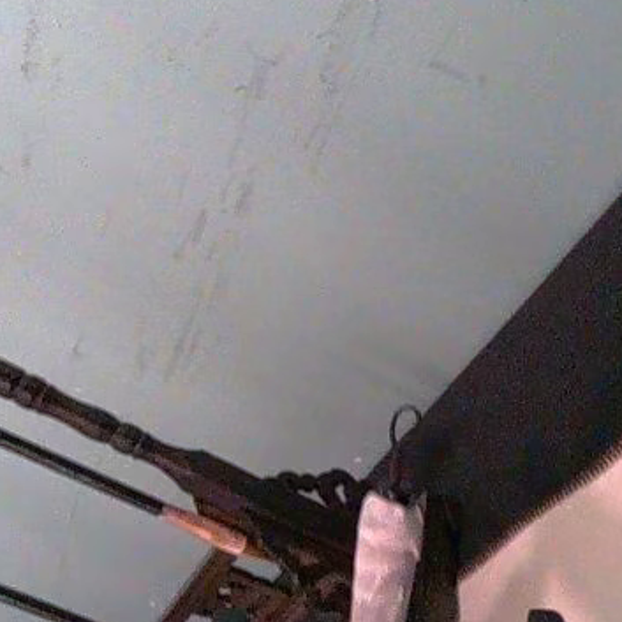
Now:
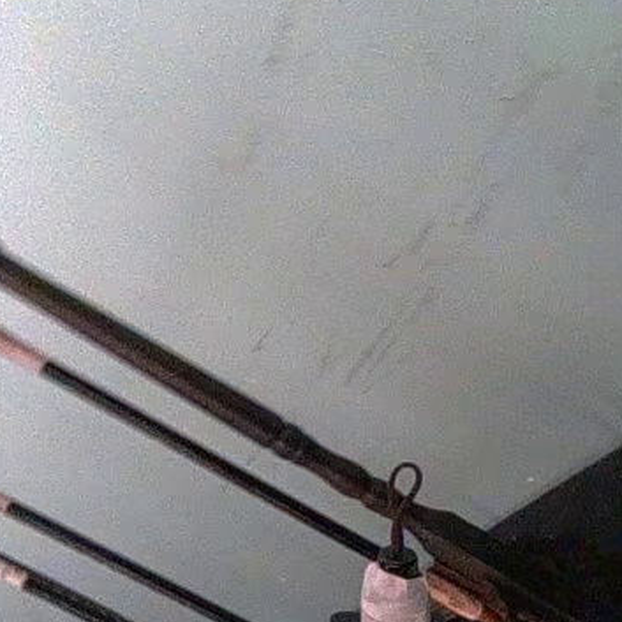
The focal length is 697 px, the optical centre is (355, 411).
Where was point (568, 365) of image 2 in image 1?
[359, 338]
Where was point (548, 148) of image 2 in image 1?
[290, 130]
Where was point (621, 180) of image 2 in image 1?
[359, 154]
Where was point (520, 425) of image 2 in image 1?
[333, 404]
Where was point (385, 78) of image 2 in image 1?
[132, 75]
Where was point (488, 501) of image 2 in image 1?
hidden
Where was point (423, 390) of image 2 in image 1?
[237, 379]
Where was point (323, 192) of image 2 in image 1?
[101, 190]
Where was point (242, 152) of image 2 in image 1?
[18, 157]
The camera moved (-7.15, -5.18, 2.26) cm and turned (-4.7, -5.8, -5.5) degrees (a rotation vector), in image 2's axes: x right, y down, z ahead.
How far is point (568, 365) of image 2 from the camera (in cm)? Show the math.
In image 1: (359, 338)
Lens distortion: small
Without the rotation = (359, 338) rotated by (4.7, 5.8, 5.5) degrees = (440, 283)
Parallax in x = 440 − 568 = -128 px
Pixels from centre = 440 − 355 = 85 px
Depth = (focal length × move right − pixels from centre × move ahead) ÷ parallax = (697 × (-7.15) − 85 × 2.26) ÷ (-128) = (-4983.55 − 192.1) ÷ (-128) = -5175.65 ÷ (-128) = 40.4 cm
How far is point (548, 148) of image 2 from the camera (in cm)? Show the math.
In image 1: (290, 130)
Lens distortion: small
Without the rotation = (290, 130) rotated by (4.7, 5.8, 5.5) degrees = (391, 60)
Parallax in x = 391 − 548 = -157 px
Pixels from centre = 391 − 355 = 36 px
Depth = (focal length × move right − pixels from centre × move ahead) ÷ parallax = (697 × (-7.15) − 36 × 2.26) ÷ (-157) = (-4983.55 − 81.36) ÷ (-157) = -5064.91 ÷ (-157) = 32.3 cm
